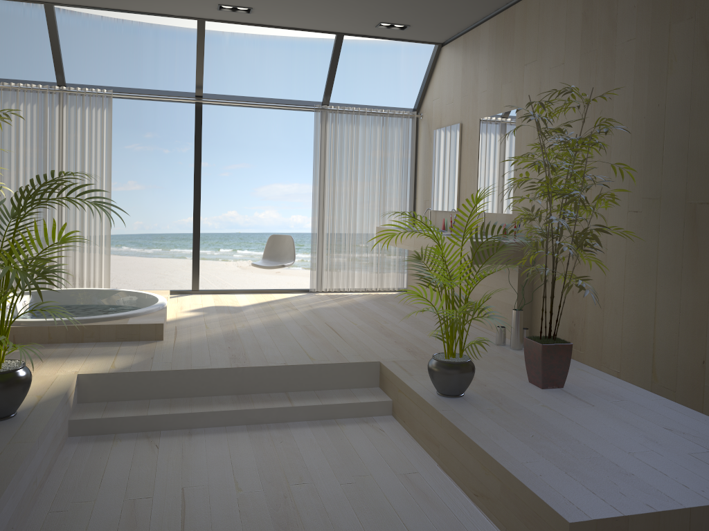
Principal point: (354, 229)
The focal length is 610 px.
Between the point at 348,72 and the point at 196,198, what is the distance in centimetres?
1124

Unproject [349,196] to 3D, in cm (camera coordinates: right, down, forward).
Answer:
(-6, -37, 691)

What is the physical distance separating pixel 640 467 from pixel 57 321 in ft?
12.1

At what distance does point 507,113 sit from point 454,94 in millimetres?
1132

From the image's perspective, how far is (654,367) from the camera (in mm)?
3503

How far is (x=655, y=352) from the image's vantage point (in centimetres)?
350

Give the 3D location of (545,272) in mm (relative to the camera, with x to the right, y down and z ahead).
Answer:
(1087, 246, 3480)

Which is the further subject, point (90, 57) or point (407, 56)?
point (407, 56)

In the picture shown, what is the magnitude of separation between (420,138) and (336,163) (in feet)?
3.45

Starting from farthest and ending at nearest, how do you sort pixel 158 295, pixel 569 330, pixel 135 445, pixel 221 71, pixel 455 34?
pixel 221 71, pixel 455 34, pixel 158 295, pixel 569 330, pixel 135 445

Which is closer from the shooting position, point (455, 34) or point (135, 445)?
point (135, 445)

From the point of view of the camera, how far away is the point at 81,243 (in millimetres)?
6196

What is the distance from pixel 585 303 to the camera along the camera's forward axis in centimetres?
412

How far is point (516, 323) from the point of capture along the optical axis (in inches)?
175

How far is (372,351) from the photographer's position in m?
4.29

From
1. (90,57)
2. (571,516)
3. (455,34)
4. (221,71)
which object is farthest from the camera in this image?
(221,71)

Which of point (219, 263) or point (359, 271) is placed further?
point (219, 263)

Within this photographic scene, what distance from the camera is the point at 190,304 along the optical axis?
19.5 ft

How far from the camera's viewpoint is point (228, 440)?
130 inches

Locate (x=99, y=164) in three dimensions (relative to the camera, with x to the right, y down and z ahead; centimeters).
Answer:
(-259, -65, 621)

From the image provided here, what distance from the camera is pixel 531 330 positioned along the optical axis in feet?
15.6

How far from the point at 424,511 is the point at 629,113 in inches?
103

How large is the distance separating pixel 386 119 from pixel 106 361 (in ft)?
13.8
